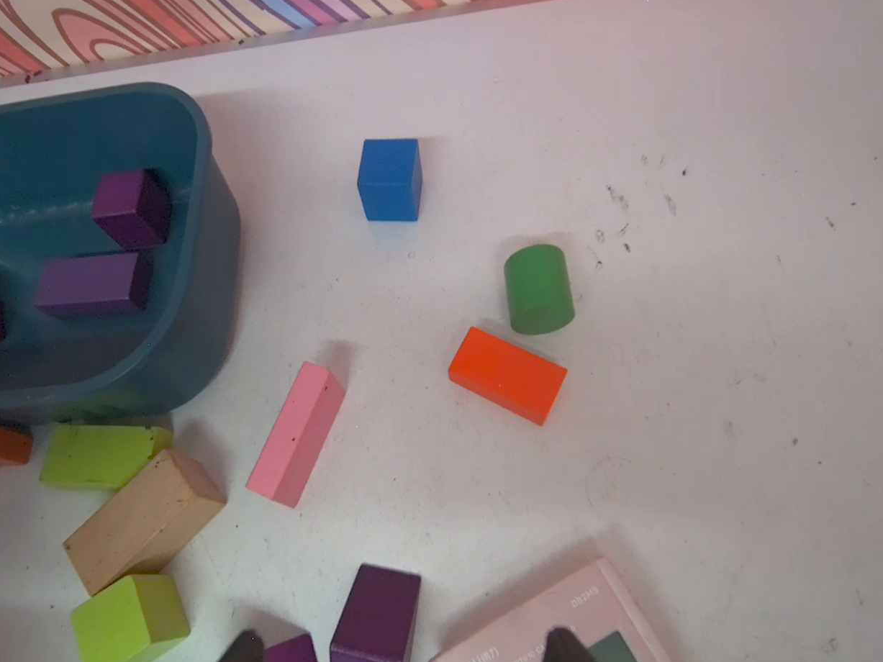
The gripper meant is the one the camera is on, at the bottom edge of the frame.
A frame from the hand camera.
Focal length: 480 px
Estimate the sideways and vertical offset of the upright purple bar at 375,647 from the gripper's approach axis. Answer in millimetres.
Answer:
Left 11 mm, down 82 mm.
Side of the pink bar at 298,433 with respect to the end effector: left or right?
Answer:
Left.
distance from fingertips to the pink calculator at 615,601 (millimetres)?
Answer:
Around 129 mm.
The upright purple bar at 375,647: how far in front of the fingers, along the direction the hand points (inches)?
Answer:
Around 2.5 in.
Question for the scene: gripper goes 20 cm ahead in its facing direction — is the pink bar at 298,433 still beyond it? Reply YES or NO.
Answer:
NO.
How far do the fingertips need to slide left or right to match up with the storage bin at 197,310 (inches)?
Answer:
Left 3.8 in.
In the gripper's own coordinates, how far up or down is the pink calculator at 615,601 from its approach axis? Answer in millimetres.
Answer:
Down 68 mm.
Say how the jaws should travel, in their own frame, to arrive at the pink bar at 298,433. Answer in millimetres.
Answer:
Left 48 mm, down 30 mm, forward 125 mm.
